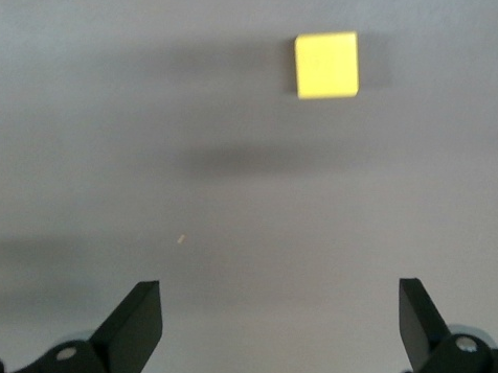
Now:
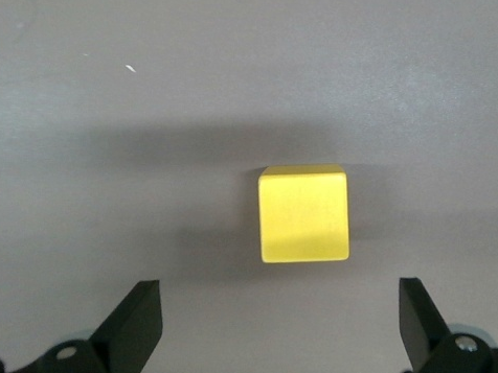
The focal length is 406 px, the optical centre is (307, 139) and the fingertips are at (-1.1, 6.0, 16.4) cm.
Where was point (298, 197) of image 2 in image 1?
[322, 51]
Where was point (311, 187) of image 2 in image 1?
[331, 44]
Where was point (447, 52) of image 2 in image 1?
out of view
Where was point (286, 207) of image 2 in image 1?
[314, 58]
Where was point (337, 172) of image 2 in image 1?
[350, 33]
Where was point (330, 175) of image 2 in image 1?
[345, 34]
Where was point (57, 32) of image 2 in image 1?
out of view
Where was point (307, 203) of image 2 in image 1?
[328, 55]
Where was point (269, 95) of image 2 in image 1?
out of view
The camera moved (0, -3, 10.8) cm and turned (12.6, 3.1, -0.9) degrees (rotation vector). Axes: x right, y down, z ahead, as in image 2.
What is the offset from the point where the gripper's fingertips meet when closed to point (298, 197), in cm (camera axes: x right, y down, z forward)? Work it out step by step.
Match in image 1: (322, 51)
Lens distortion: small
With the camera's turn undone = (322, 51) rotated by (-12.6, -3.1, 0.9) degrees = (301, 142)
Shift in y = 142 - 197 = -55 px
Pixels from centre = 142 - 139 = 3 px
Depth = (focal length * move down - pixels from centre * move ahead) / shift = (406 * (-3) - 3 * 10.8) / (-55) = (-1218 - 32.4) / (-55) = -1250.4 / (-55) = 22.7 cm
Right of the camera = (x - centre x) * depth / focal length = (298 - 307) * 22.7 / 406 = -0.5 cm
Down from the camera = (y - centre y) * depth / focal length = (197 - 139) * 22.7 / 406 = 3.2 cm
From the fingertips = (right, down, depth) - fingertips = (-0.5, 3.2, 22.7) - (-1.1, 6.0, 16.4) = (0.6, -2.8, 6.3) cm
Would closing now pinch that exact spot? no
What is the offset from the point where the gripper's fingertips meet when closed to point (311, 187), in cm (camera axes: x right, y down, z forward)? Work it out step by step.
Match in image 1: (331, 44)
Lens distortion: small
With the camera's turn undone = (331, 44) rotated by (-12.6, -3.1, 0.9) degrees = (309, 135)
Shift in y = 135 - 187 = -52 px
Pixels from centre = 135 - 139 = -4 px
Depth = (focal length * move down - pixels from centre * move ahead) / shift = (406 * (-3) - (-4) * 10.8) / (-52) = (-1218 - (-43.2)) / (-52) = -1174.8 / (-52) = 22.6 cm
Right of the camera = (x - centre x) * depth / focal length = (311 - 307) * 22.6 / 406 = 0.2 cm
Down from the camera = (y - centre y) * depth / focal length = (187 - 139) * 22.6 / 406 = 2.7 cm
From the fingertips = (right, down, depth) - fingertips = (0.2, 2.7, 22.6) - (-1.1, 6.0, 16.4) = (1.3, -3.3, 6.2) cm
Would closing now pinch that exact spot? no
